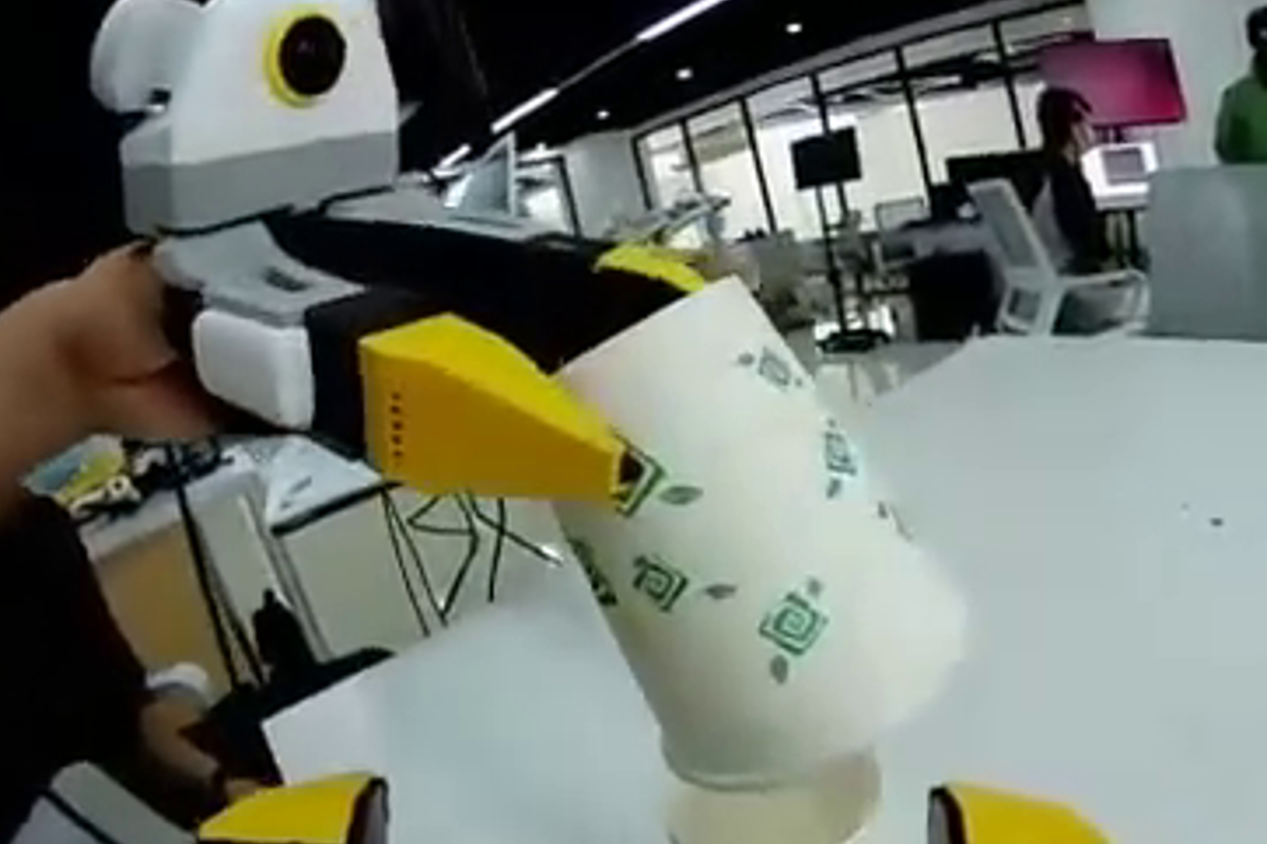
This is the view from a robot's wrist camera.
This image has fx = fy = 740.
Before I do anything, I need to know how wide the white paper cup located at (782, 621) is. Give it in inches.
around 2.2 in
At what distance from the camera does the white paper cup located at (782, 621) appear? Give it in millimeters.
around 123 mm
